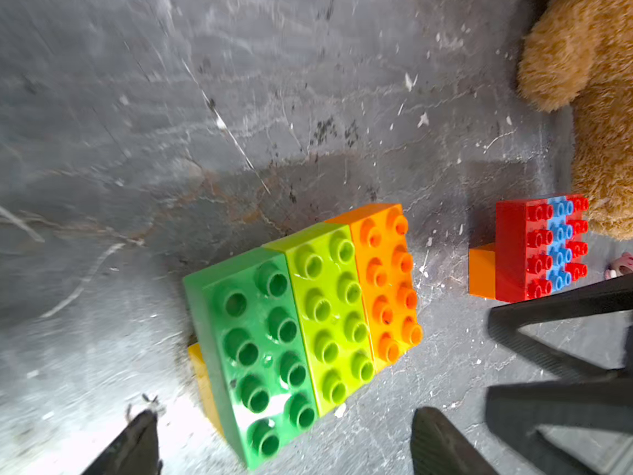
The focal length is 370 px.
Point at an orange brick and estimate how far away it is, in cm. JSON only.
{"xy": [482, 255], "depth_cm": 26.0}
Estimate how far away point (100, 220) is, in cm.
13.1
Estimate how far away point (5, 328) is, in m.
0.12
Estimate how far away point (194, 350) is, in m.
0.15
